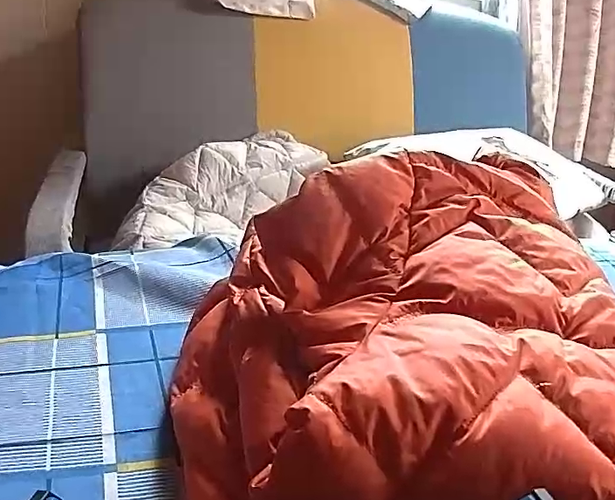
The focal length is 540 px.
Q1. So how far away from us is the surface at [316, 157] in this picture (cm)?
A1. 107

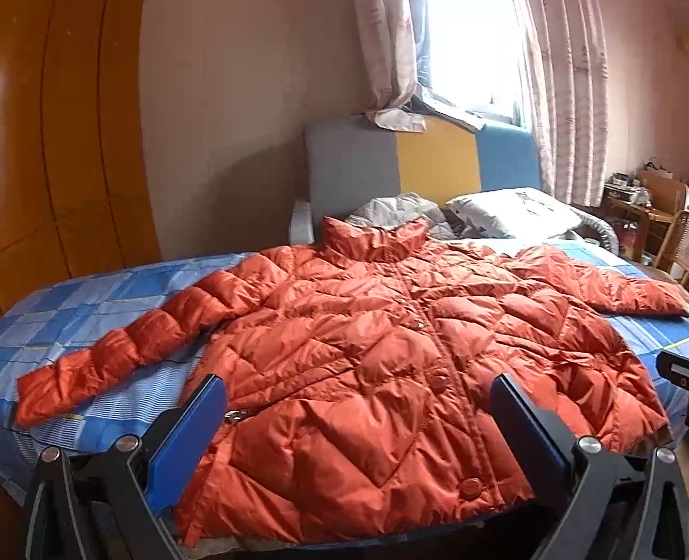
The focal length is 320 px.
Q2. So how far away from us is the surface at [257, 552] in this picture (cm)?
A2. 17

